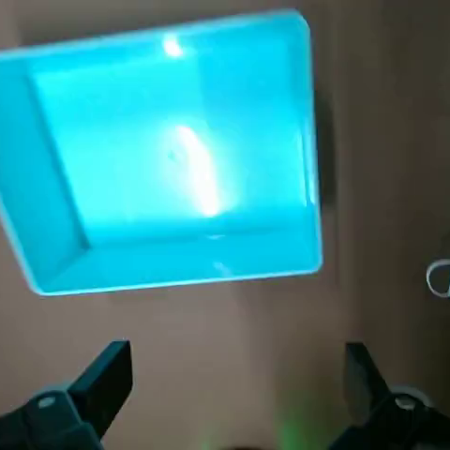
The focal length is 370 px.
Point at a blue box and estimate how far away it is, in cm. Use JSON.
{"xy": [146, 158], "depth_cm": 44.1}
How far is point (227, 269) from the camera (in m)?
0.406
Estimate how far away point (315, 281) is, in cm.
50.2
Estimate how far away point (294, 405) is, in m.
0.592
